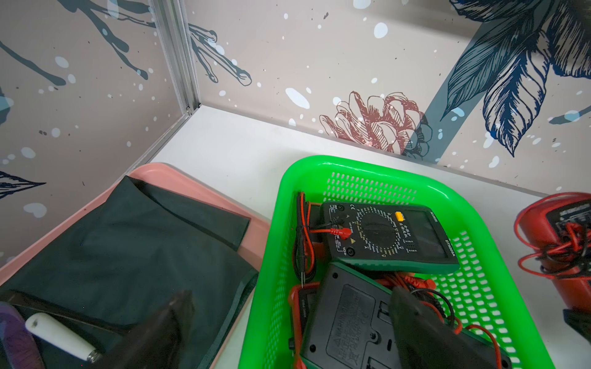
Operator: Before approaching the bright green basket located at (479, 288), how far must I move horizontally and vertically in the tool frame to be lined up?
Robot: right: 21.7 cm and down: 12.5 cm
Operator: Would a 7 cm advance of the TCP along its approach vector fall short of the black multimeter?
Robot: yes
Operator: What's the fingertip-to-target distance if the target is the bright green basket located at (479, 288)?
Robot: 26.9 cm
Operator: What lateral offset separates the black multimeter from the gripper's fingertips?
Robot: right: 13.2 cm
